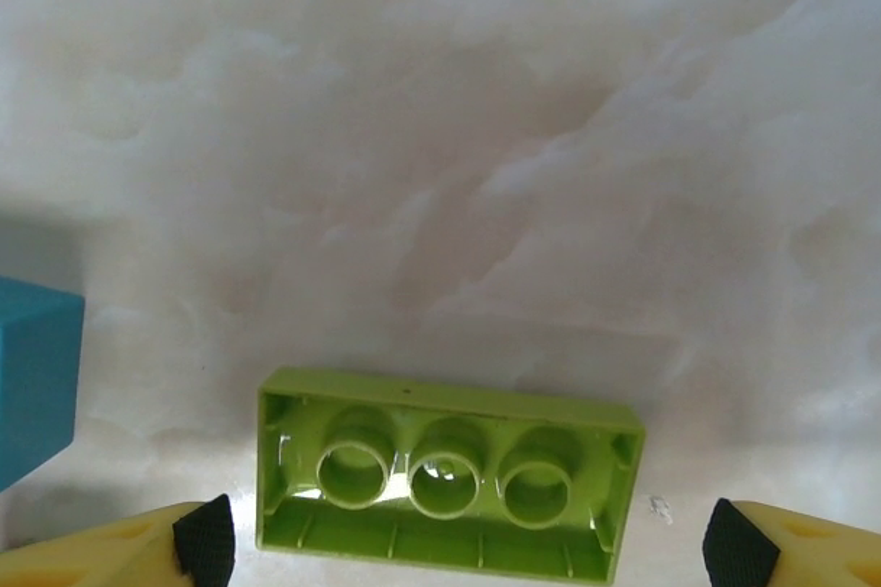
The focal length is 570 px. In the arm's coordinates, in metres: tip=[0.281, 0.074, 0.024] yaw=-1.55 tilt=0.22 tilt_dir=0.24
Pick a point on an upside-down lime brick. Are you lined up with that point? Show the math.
Upside-down lime brick: pixel (449, 476)
Going straight down, the gripper lands at: (468, 501)
Offset right in the picture ≈ -0.004 m
Offset up in the picture ≈ 0.003 m
Picture right, in the arm's axes = (cos(yaw), sin(yaw)) = (cos(-1.55), sin(-1.55)) = (0.021, -1.000)
Picture up, in the arm's axes = (-sin(yaw), cos(yaw)) = (1.000, 0.021)
Move = offset right × picture right + offset up × picture up = -0.004 × (0.021, -1.000) + 0.003 × (1.000, 0.021) = (0.003, 0.004) m
New position = tip + move = (0.281, 0.074) + (0.003, 0.004) = (0.284, 0.078) m
Distance to move = √(0.003² + 0.004²) = 0.005 m
Lined up (within 0.02 m)? 0.005 < 0.02, so yes
